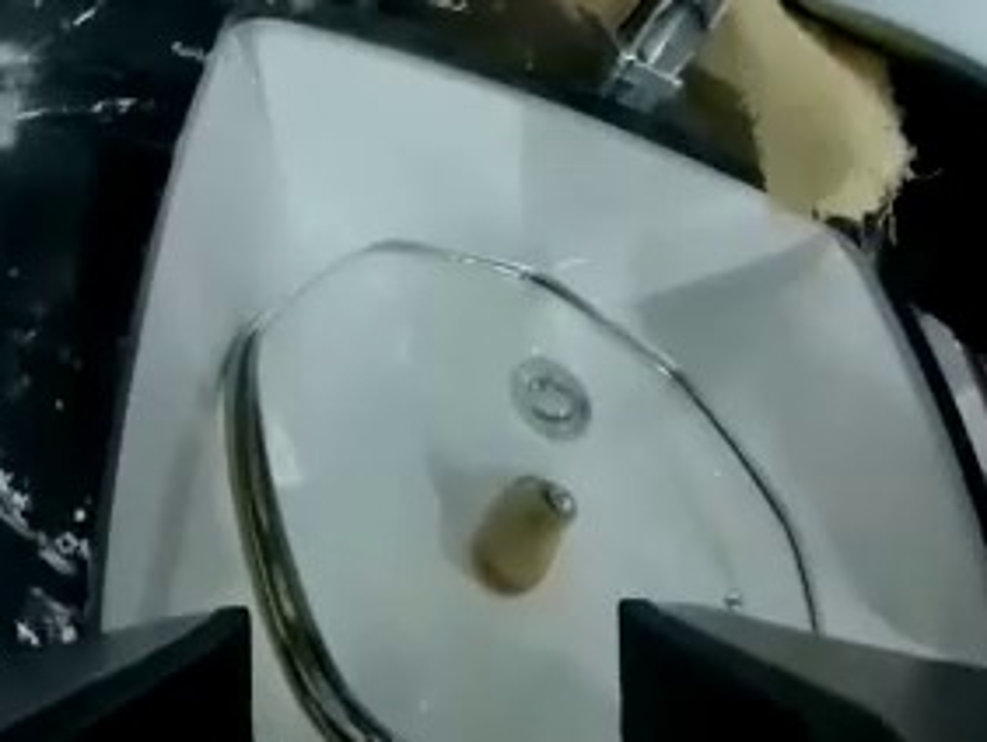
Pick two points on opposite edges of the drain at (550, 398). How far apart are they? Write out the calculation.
Actual size ≈ 5.9 cm
Opposite edges: (518, 366), (583, 430)
Apparent size = √((583 − 518)² + (430 − 366)²) = 91 px
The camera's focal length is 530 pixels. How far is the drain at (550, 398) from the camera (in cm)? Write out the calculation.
Depth = focal length × actual size ÷ apparent size = 530 × 5.9 ÷ 91 = 34.4 cm
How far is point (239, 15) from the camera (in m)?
0.175
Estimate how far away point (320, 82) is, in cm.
22.3
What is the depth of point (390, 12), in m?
0.201
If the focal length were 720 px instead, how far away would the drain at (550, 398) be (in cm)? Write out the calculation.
Depth = focal length × actual size ÷ apparent size = 720 × 5.9 ÷ 91 = 46.7 cm
